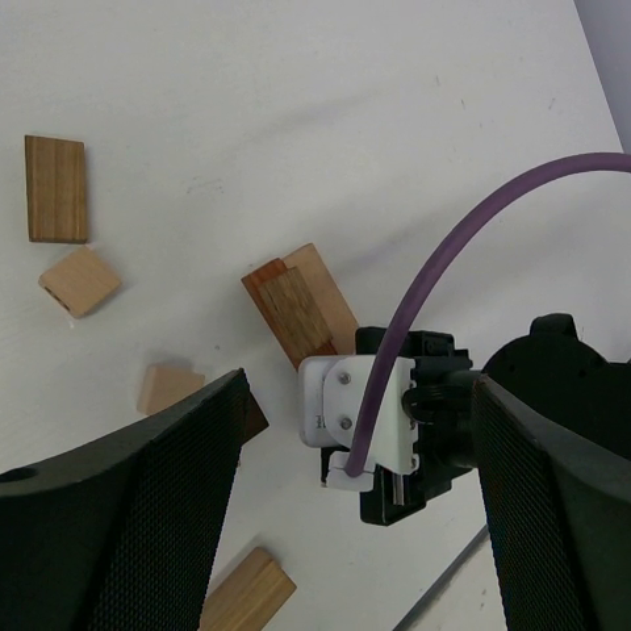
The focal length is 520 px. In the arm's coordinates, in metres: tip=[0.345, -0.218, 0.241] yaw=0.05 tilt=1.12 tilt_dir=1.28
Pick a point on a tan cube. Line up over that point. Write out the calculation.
Tan cube: at (82, 281)
Where the gripper would land: (172, 380)
Gap right in the picture ~ -0.059 m
Gap up in the picture ~ 0.054 m
Picture right, in the arm's axes = (cos(yaw), sin(yaw)) = (cos(0.05), sin(0.05)) = (0.999, 0.050)
Picture up, in the arm's axes = (-sin(yaw), cos(yaw)) = (-0.050, 0.999)
Move = gap right * picture right + gap up * picture up = -0.059 * (0.999, 0.050) + 0.054 * (-0.050, 0.999) = (-0.062, 0.051) m
New position = tip + move = (0.345, -0.218) + (-0.062, 0.051) = (0.283, -0.167) m
Length of the move = sqrt((-0.062)**2 + 0.051**2) = 0.080 m
Lined up to begin with (within 0.02 m)? 0.080 >= 0.02, so no
